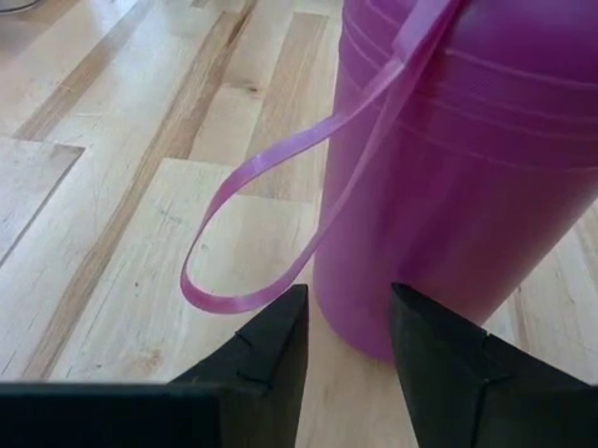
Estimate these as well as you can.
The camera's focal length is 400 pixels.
Input: The point at [379, 403] further away than the point at [527, 298]? Yes or no?
Output: No
Input: what depth is the point at [522, 69] at
Output: 2.6 in
Input: Does the camera see the point at [272, 227] from a shorter distance than the point at [303, 101]? Yes or no?
Output: Yes
Input: In terms of depth, which comes first from the camera: the point at [457, 67] or the point at [573, 349]?
Output: The point at [457, 67]
Input: distance the point at [522, 69] and the point at [379, 403]
Output: 4.8 in
Input: How long would a straight line from the point at [303, 101] to the point at [272, 227] be?
Output: 4.2 in
